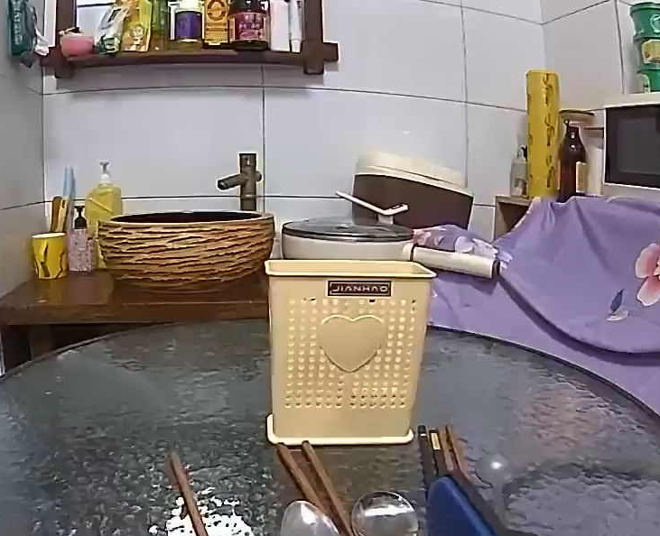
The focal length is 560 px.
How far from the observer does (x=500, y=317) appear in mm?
1047

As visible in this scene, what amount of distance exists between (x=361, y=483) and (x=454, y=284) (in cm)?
73.2

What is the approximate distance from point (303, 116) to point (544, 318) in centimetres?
83.7

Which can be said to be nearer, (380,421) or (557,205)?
(380,421)

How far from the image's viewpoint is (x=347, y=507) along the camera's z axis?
1.258 feet

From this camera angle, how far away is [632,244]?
1.034m

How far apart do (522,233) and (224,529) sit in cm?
118.5

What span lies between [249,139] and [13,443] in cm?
114.9

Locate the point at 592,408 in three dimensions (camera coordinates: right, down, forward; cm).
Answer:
(31.7, 15.3, 58.7)

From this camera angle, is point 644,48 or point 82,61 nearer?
point 644,48

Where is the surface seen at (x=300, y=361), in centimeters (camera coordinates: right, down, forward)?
(-2.5, 7.9, 46.4)

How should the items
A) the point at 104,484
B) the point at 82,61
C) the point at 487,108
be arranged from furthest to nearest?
1. the point at 487,108
2. the point at 82,61
3. the point at 104,484

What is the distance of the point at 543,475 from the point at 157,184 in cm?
124.1

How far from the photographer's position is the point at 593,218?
3.854ft

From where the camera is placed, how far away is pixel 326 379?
0.471 metres

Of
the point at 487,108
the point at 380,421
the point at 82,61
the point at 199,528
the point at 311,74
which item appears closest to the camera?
the point at 199,528

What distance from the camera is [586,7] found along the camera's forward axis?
1360 millimetres

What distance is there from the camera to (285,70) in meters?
1.448

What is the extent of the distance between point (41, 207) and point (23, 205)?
0.497ft

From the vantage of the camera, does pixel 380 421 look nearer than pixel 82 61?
Yes

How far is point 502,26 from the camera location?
5.129 ft

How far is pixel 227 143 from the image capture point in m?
1.442

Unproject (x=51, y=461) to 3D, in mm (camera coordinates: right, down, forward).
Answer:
(-233, 165, 405)
